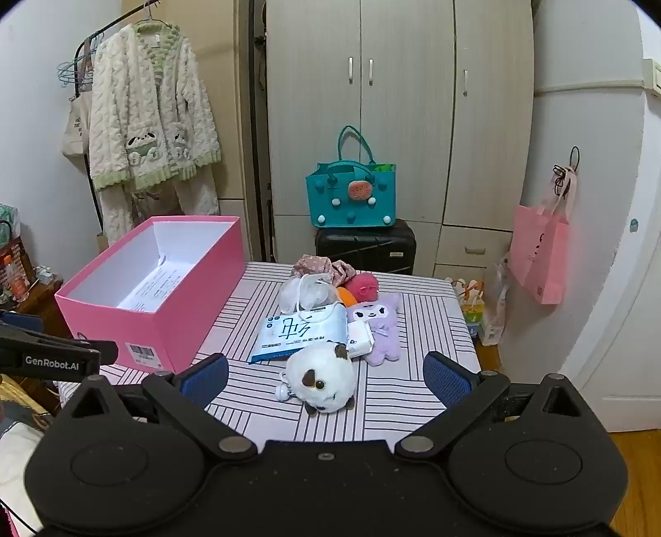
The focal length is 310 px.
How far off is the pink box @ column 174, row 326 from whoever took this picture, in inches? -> 12.8 in
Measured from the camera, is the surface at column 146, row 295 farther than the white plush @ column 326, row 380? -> yes
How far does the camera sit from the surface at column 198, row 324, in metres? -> 0.388 m
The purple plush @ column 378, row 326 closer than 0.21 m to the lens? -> no
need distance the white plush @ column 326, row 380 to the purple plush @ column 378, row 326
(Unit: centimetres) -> 13.7 cm
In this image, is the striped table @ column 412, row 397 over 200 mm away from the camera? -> yes
